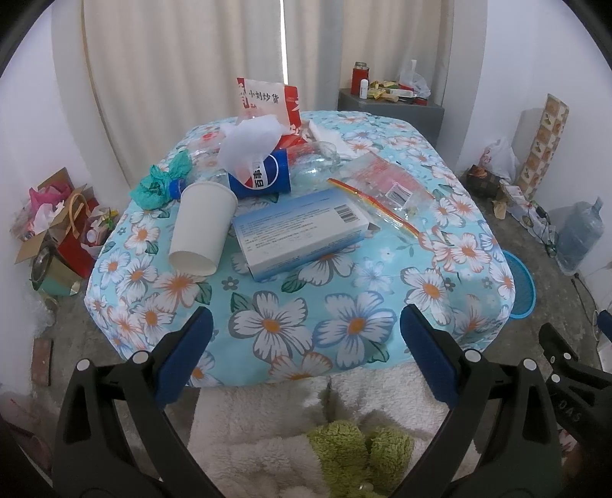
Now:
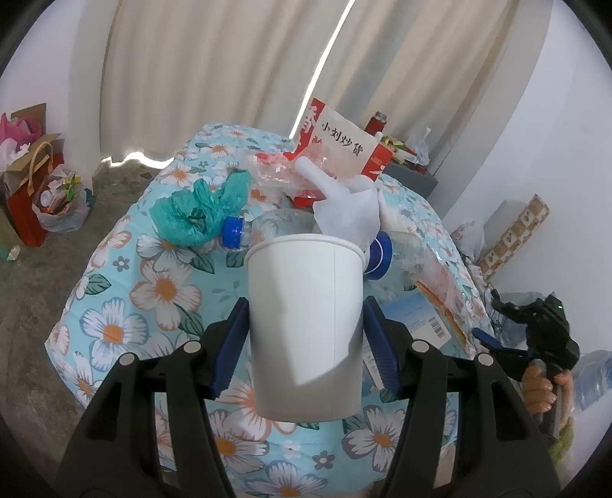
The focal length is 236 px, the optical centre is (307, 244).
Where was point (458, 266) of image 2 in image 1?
[435, 168]
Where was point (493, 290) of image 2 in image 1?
[538, 208]
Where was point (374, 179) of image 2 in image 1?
[297, 114]
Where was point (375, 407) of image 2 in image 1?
[268, 293]
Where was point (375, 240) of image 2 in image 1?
[269, 156]
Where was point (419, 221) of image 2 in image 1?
[380, 138]
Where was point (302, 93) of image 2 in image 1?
[278, 73]
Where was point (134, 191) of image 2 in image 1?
hidden
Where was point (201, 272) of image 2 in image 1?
[161, 219]
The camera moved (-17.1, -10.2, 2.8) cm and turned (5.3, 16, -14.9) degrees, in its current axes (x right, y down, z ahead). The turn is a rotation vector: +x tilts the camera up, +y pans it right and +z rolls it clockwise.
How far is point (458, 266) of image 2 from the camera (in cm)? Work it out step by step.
Match in image 1: (435, 168)
Lens distortion: too large to triangulate
Estimated depth ≈ 43.0 cm
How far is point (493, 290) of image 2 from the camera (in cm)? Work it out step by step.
Match in image 1: (538, 208)
Lens distortion: too large to triangulate
Estimated depth ≈ 121.5 cm
